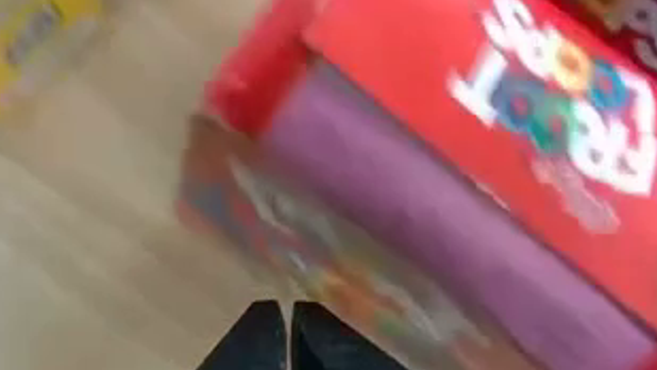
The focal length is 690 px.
For this image, determine the depth of the point at x=24, y=58. I need it in mm. Leave out the unit.
=> 167
Which one is closer up, the point at x=328, y=107 or the point at x=49, y=179?
=> point at x=328, y=107
I'd like to know which is nearer the camera: the point at x=22, y=313 or the point at x=630, y=345.
=> point at x=630, y=345
How do the point at x=638, y=90 and the point at x=77, y=9 compare, which is closer to the camera?
=> point at x=638, y=90
Checking: how far is the point at x=328, y=107 from the point at x=22, y=313? I need it in mm. Leave out the unit.
=> 141
